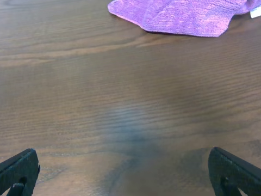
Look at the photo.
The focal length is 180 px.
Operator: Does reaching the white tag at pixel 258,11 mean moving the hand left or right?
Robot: right
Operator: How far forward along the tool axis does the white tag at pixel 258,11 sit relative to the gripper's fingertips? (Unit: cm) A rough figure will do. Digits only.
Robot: 27
